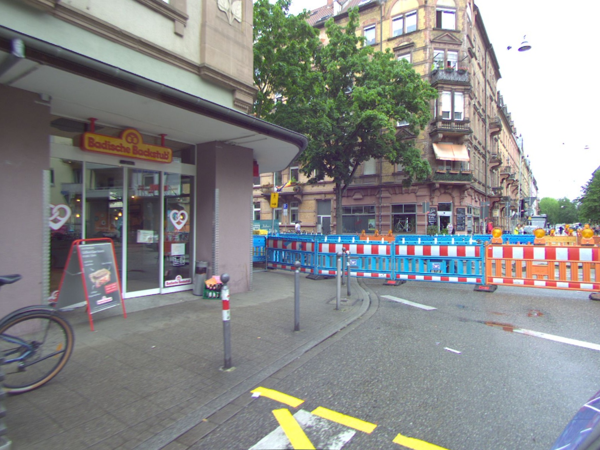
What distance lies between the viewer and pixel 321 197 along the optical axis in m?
32.5

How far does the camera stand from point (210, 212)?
7.29m

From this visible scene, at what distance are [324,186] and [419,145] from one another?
28.1 ft

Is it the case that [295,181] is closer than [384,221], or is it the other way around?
[384,221]

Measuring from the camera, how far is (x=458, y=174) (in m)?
26.6

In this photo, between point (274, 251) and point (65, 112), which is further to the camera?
point (274, 251)

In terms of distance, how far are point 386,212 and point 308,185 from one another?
779 cm

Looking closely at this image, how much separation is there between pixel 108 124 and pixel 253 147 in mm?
2869

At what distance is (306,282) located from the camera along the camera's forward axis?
9457mm

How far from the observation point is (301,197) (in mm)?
33526

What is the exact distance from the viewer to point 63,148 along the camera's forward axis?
5.58 meters

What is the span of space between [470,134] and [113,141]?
1106 inches

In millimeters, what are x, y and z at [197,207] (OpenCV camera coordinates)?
(-2084, -336, 7509)

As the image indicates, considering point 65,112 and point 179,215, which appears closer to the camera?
point 65,112

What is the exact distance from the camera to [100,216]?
48.4 ft

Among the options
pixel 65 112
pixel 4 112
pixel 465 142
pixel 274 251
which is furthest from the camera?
pixel 465 142

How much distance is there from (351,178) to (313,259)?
9154 mm

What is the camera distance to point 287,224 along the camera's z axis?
34.4 meters

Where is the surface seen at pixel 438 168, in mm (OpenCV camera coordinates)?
(9698, -3828, 26076)

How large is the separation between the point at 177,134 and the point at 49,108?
2042mm

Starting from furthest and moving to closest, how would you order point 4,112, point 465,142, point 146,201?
point 465,142 > point 146,201 > point 4,112

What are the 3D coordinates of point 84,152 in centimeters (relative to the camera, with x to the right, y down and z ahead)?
(-339, -110, 581)

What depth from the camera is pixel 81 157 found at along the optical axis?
5.78 metres
